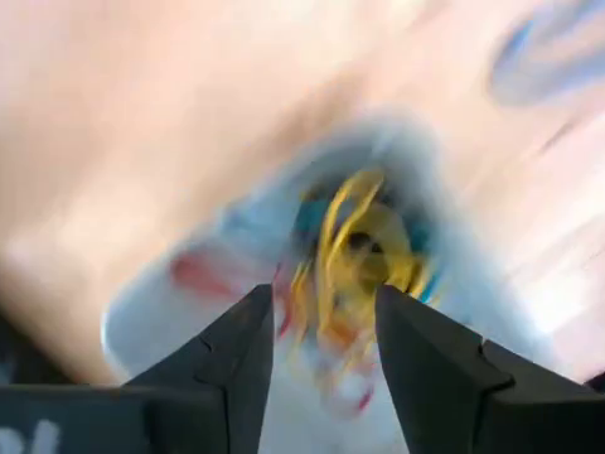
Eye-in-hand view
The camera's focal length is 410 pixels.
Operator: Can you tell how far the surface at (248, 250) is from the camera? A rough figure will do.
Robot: 9 in.
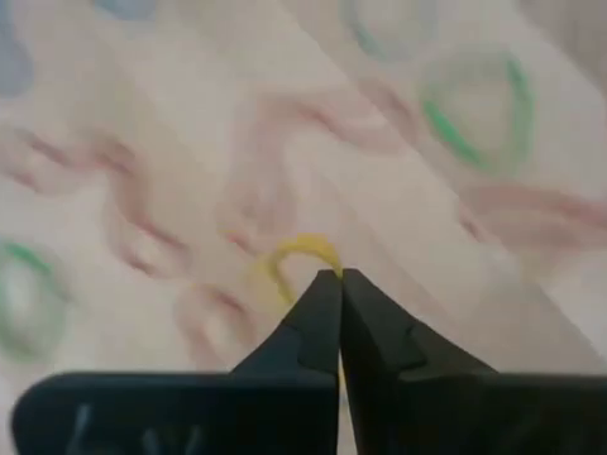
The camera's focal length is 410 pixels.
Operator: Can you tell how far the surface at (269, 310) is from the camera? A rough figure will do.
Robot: 9 in.
